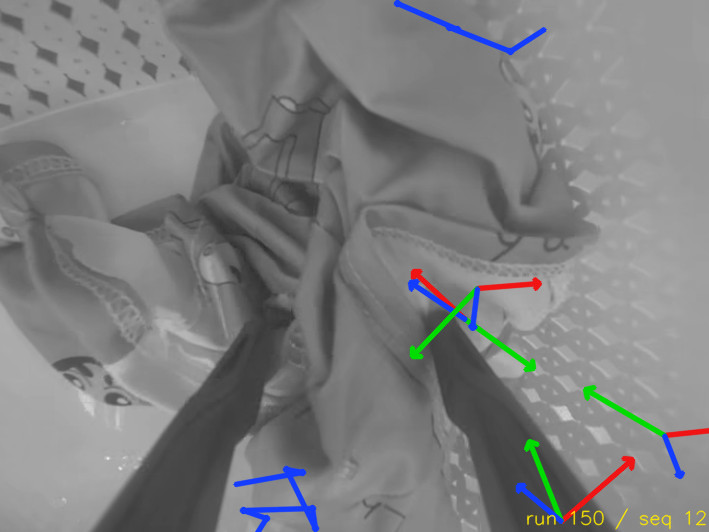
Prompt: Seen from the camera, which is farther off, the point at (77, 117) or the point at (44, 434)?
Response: point at (44, 434)

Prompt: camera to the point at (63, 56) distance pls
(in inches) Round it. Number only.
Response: 4

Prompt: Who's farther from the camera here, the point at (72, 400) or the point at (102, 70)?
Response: point at (72, 400)

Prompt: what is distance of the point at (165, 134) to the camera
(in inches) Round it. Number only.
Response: 6

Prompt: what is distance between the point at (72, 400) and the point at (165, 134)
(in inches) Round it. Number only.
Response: 6

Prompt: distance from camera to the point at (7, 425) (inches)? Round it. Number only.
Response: 6

